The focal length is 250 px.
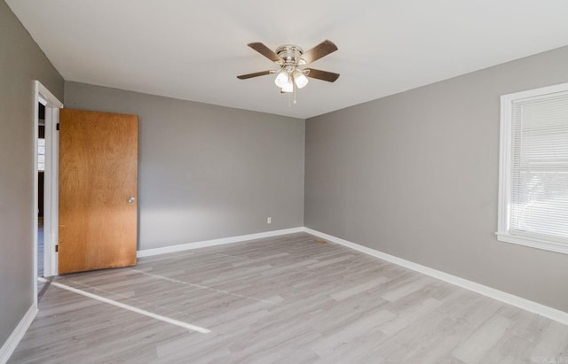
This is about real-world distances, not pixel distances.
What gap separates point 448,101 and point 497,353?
2.58 m

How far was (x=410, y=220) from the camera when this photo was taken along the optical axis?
3.43 metres

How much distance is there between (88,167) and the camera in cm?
317

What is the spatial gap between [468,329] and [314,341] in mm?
1336

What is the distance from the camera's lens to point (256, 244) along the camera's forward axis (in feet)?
14.5

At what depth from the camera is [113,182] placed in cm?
329

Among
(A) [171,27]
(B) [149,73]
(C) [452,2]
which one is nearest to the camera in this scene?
(C) [452,2]

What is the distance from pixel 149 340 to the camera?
193cm

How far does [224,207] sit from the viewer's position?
4453mm

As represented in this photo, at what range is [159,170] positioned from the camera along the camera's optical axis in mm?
3861

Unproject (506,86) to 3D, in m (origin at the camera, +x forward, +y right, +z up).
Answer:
(2.55, 2.29, 0.99)

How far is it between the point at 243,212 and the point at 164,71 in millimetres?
2648

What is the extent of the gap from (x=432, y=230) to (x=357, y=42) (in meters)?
2.46

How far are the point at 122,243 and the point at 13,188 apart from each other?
1.67m

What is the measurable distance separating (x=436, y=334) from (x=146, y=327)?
2428 millimetres

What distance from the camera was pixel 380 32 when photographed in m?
2.04

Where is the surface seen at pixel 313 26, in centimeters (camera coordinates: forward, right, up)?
(196, 24, 124)

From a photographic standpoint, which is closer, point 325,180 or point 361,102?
point 361,102

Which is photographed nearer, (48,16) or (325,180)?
(48,16)

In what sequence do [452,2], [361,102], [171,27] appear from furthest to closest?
[361,102]
[171,27]
[452,2]

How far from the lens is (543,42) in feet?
7.11

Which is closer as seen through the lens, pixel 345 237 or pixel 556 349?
pixel 556 349

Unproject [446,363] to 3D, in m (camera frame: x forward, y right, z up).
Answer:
(1.74, 1.15, -1.28)
